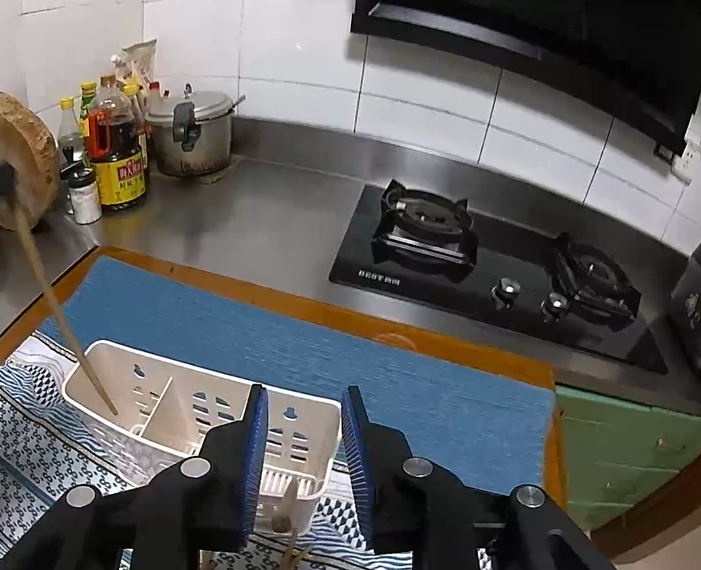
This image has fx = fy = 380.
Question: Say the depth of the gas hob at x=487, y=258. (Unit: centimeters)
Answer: 76.9

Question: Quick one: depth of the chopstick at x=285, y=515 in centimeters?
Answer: 24.6

